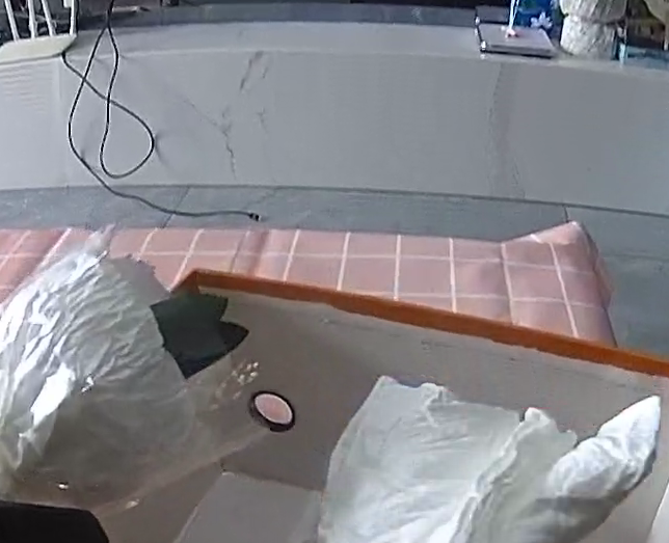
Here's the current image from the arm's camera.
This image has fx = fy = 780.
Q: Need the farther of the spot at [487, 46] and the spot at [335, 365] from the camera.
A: the spot at [487, 46]
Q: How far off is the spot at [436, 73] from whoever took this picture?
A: 146cm
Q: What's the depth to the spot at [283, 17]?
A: 166cm
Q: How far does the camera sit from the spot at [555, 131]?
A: 148cm
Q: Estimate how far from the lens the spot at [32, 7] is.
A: 168cm
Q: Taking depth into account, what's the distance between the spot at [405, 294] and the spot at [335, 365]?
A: 20cm
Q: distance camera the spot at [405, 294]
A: 51cm
